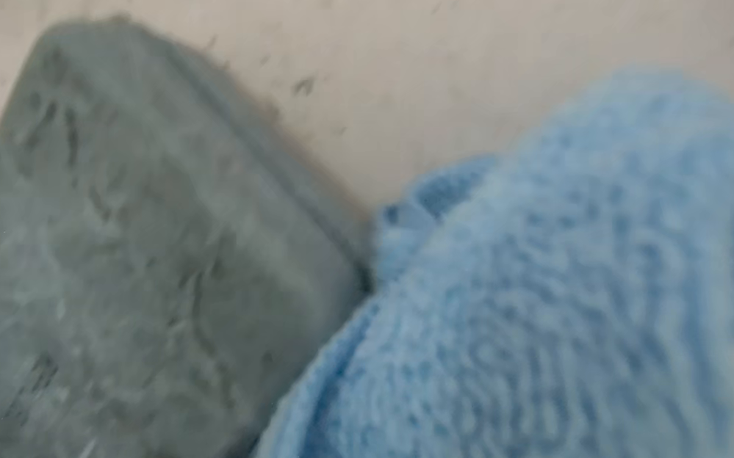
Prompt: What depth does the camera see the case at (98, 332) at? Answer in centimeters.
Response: 8.4 centimeters

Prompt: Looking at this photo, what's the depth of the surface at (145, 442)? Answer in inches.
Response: 3.4 inches

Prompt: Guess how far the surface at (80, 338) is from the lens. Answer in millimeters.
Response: 85 millimeters

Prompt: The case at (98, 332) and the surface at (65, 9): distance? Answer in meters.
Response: 0.067 meters

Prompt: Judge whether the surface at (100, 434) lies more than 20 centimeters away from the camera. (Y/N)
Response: N

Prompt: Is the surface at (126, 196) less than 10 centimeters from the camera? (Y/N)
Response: Y

